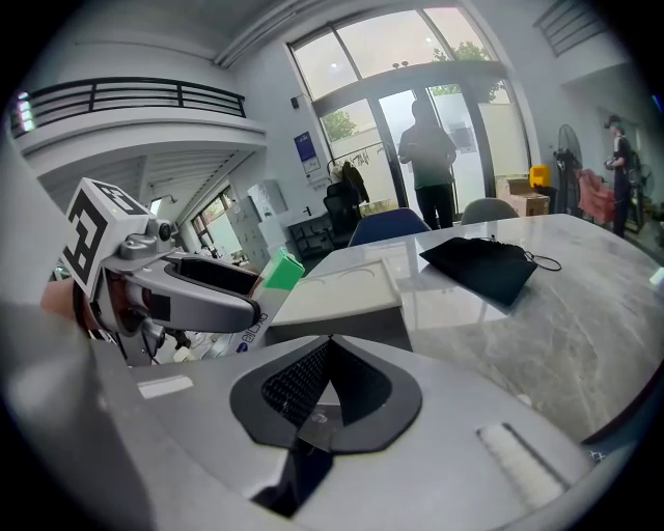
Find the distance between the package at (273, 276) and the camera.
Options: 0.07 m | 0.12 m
0.12 m
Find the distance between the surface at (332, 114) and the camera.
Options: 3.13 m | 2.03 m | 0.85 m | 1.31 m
2.03 m
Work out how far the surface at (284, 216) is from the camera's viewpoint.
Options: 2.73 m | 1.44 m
2.73 m
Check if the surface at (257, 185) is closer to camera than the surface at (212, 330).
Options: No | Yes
No
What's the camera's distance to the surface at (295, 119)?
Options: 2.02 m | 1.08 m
2.02 m
